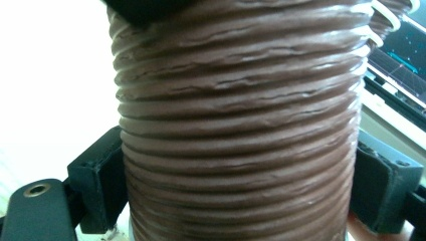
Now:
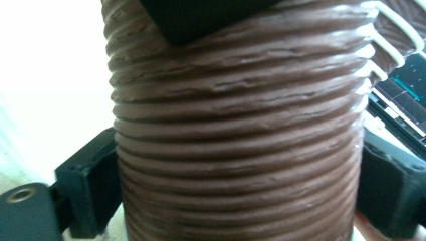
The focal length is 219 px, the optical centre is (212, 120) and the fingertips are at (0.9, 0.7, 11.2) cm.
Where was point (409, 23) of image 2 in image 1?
[386, 5]
